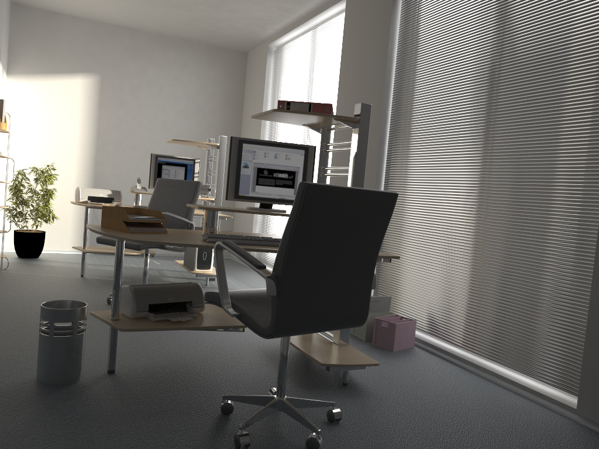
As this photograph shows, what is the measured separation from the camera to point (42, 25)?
6354mm

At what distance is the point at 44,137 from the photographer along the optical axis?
6.47 meters

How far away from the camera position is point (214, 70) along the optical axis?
7.31m

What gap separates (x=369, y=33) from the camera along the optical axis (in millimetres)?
4568

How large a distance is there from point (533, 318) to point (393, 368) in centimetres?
86

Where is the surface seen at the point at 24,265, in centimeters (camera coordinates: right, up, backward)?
(-292, -44, -552)

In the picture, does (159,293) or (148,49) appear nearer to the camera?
(159,293)

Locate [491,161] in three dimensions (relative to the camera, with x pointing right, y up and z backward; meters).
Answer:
(1.22, 0.40, -3.31)

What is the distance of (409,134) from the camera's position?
4.08 meters

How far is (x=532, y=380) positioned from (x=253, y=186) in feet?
6.49

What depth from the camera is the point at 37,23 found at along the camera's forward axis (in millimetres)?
6326

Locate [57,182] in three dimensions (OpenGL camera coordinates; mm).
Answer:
(-3065, 537, -6574)

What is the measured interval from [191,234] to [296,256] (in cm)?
116

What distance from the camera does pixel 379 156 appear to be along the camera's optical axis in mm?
4349

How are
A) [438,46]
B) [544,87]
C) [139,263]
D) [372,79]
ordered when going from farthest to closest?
[139,263], [372,79], [438,46], [544,87]

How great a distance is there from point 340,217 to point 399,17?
2989 millimetres

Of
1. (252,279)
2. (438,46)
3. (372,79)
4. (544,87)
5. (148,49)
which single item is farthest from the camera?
(148,49)

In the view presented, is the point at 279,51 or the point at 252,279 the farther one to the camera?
the point at 279,51

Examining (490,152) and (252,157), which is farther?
(490,152)

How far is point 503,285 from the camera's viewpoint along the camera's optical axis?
10.4ft

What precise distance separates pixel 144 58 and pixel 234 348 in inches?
195

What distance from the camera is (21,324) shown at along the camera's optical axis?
3384mm

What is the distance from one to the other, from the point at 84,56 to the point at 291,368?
5361 mm
